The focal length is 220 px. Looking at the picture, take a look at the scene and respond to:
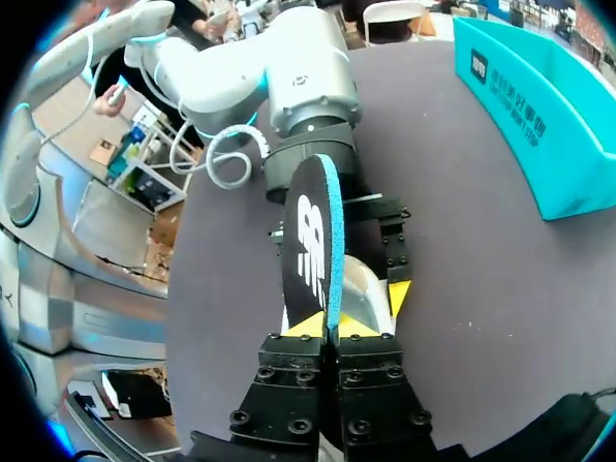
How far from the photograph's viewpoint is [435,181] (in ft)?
0.770

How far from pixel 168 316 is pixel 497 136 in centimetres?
66.1

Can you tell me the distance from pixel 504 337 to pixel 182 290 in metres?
0.492

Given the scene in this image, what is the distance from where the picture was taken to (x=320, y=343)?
0.274ft

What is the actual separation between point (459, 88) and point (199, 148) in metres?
2.472

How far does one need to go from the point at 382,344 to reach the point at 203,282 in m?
0.334

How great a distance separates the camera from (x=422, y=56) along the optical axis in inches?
13.69

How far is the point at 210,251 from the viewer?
35.1 cm

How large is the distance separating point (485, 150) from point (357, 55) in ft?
1.470

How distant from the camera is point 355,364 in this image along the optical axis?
0.234 feet

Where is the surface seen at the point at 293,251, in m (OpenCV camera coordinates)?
(-0.009, 0.012, 0.131)

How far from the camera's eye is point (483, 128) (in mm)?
226

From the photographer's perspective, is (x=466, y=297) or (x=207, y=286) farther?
(x=207, y=286)

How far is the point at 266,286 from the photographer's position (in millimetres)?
279

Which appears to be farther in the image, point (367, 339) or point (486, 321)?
point (486, 321)

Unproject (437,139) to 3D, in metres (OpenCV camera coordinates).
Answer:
(0.184, -0.136, 0.255)

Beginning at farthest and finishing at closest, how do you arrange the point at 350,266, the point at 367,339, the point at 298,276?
the point at 350,266, the point at 298,276, the point at 367,339

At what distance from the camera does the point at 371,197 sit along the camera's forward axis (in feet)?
0.579

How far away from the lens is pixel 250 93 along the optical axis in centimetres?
20.7

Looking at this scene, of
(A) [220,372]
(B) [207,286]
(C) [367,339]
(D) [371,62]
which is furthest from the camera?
(D) [371,62]

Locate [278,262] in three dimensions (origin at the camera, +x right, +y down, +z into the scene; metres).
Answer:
(-0.039, 0.041, 0.284)

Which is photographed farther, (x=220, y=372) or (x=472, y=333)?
(x=220, y=372)
